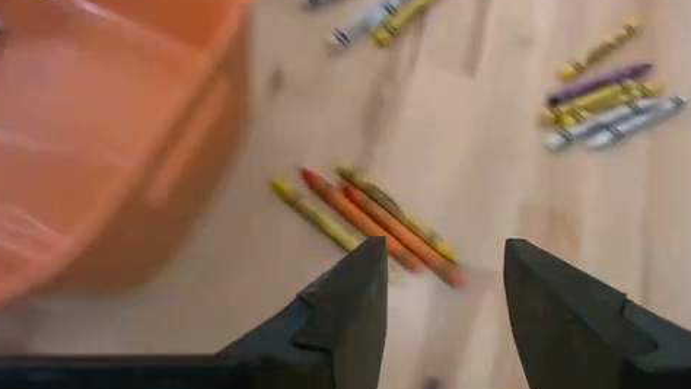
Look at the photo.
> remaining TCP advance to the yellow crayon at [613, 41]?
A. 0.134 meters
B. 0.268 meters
B
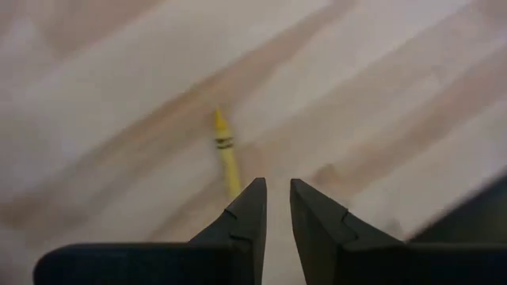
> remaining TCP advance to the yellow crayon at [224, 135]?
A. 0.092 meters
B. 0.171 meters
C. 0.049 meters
C
